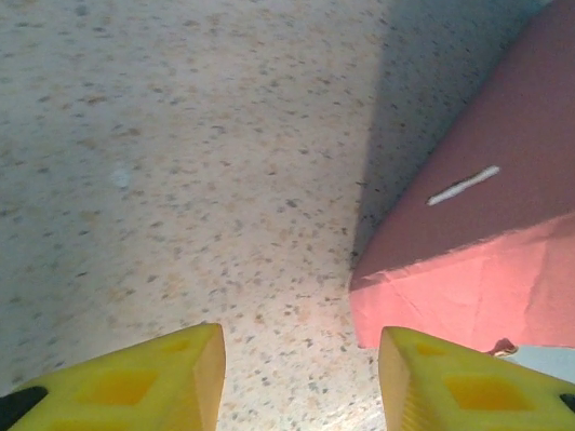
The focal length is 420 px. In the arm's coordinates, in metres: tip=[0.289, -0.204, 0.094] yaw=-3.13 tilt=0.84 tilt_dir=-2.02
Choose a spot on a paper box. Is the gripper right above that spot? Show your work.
Paper box: pixel (523, 259)
Where the gripper would land: (211, 330)
Error right in the image: about 0.049 m
Error up in the image: about 0.020 m
Image right, in the arm's axes = (cos(yaw), sin(yaw)) = (cos(-3.13), sin(-3.13)) = (-1.000, -0.012)
Image up, in the arm's axes = (-sin(yaw), cos(yaw)) = (0.012, -1.000)
Move = error right * image right + error up * image up = 0.049 * (-1.000, -0.012) + 0.020 * (0.012, -1.000) = (-0.049, -0.021) m
New position = tip + move = (0.289, -0.204) + (-0.049, -0.021) = (0.240, -0.225) m
Distance to move = sqrt((-0.049)^2 + (-0.021)^2) = 0.053 m
Lined up (within 0.02 m)? 0.053 >= 0.02, so no
